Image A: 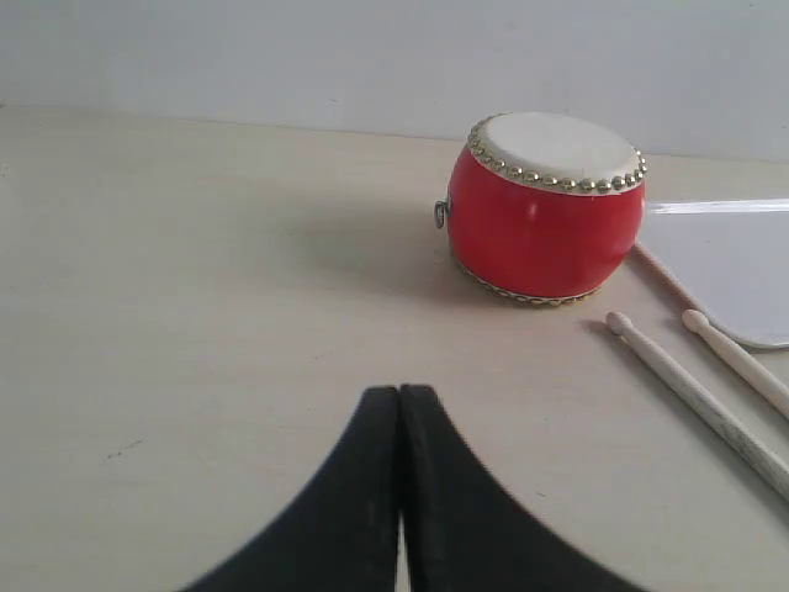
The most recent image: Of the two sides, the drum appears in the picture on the right.
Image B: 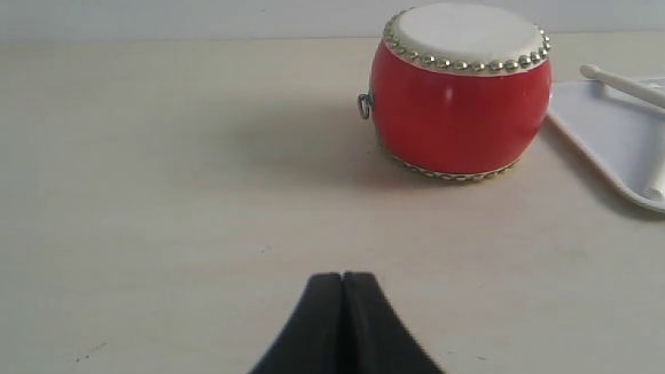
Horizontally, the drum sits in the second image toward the right.
